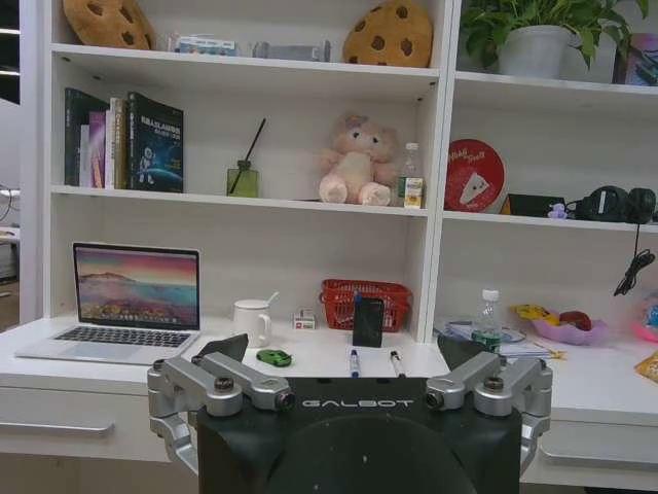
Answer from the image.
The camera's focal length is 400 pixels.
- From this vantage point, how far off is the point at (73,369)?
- about 710mm
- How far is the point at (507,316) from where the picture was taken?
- about 1151mm
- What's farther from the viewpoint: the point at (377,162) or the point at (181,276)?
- the point at (377,162)
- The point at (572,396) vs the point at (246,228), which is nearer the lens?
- the point at (572,396)
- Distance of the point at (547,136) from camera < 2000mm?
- yes
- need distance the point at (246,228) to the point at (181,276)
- about 339mm
